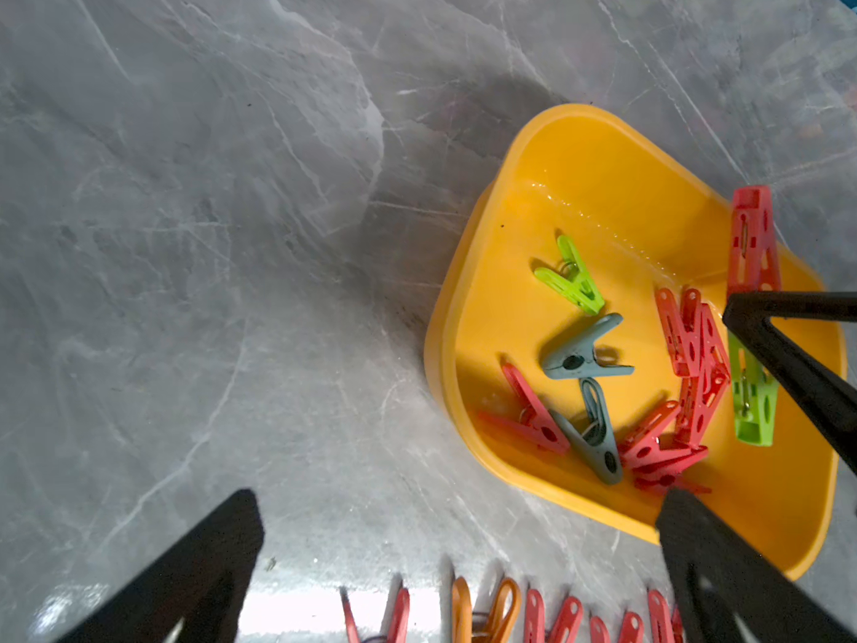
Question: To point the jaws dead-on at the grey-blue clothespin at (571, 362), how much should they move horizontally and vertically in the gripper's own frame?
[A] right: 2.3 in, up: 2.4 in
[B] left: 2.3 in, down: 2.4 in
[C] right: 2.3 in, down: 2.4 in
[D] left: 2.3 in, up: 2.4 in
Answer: [C] right: 2.3 in, down: 2.4 in

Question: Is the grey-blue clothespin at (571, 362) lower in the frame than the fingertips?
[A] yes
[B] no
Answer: [B] no

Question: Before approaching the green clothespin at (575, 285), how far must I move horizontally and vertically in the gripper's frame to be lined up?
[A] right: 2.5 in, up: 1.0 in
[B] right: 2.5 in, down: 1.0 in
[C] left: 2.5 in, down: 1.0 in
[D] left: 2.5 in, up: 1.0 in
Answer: [B] right: 2.5 in, down: 1.0 in

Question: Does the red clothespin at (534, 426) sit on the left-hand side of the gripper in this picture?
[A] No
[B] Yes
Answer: [A] No

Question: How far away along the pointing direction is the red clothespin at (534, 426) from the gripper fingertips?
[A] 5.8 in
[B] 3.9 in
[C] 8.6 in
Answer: [B] 3.9 in

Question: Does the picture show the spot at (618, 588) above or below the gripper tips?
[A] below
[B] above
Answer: [A] below

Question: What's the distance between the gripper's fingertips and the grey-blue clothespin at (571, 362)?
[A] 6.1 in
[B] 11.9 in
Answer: [A] 6.1 in

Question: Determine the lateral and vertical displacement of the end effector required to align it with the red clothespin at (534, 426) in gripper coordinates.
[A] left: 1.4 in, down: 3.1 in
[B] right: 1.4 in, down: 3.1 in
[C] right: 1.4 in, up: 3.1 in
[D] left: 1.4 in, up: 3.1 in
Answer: [B] right: 1.4 in, down: 3.1 in

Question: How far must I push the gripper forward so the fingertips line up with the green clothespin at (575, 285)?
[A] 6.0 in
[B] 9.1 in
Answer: [A] 6.0 in

